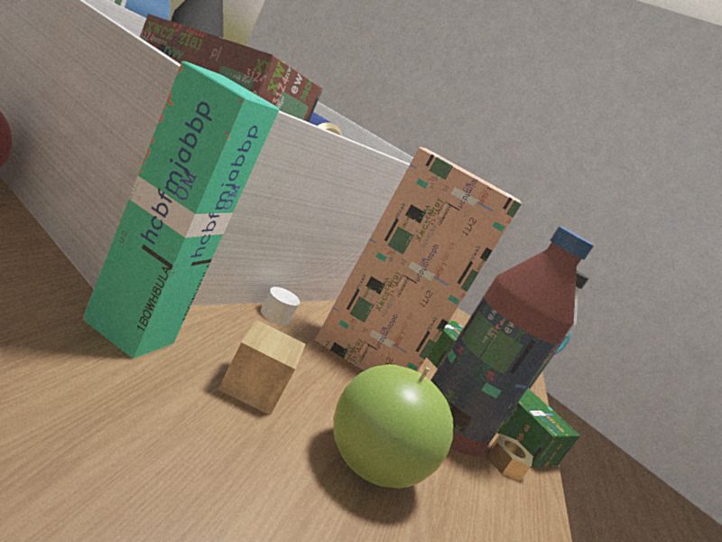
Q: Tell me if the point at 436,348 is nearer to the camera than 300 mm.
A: No
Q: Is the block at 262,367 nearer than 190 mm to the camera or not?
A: No
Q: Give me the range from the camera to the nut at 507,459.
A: Looks like 433 mm.
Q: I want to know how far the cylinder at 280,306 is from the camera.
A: Around 472 mm.
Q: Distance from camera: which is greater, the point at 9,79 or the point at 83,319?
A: Looks like the point at 9,79.
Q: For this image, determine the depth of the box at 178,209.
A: Somewhere near 311 mm.
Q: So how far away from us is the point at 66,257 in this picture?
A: Estimated at 405 mm.
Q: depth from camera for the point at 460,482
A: It's about 395 mm away.
